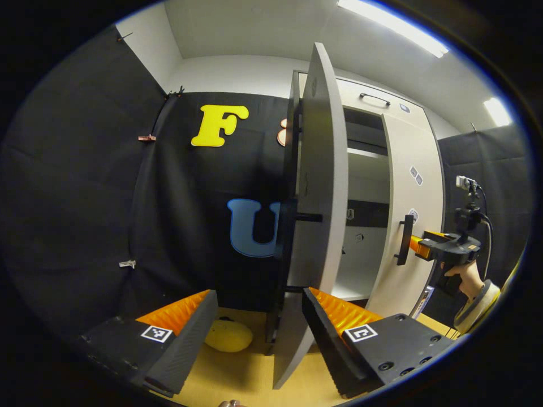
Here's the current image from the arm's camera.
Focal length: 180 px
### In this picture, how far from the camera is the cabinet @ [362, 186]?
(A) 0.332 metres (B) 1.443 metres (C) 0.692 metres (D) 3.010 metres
C

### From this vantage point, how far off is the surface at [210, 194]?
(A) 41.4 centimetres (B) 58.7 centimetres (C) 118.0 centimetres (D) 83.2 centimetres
D

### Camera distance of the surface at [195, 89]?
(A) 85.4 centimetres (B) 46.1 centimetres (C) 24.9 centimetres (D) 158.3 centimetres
A

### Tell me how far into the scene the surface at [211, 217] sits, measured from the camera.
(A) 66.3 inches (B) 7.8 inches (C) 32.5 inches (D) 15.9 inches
C

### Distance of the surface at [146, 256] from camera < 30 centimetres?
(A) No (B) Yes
A

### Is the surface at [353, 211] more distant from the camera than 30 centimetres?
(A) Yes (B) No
A

